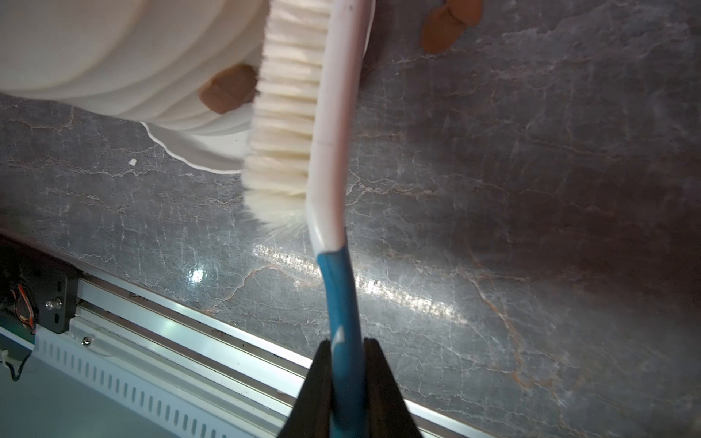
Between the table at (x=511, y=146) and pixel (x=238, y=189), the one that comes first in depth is the table at (x=511, y=146).
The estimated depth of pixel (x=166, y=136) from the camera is 208 millimeters.
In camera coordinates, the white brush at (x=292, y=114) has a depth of 84 millimeters.
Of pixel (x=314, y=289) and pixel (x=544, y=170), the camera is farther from pixel (x=314, y=289).
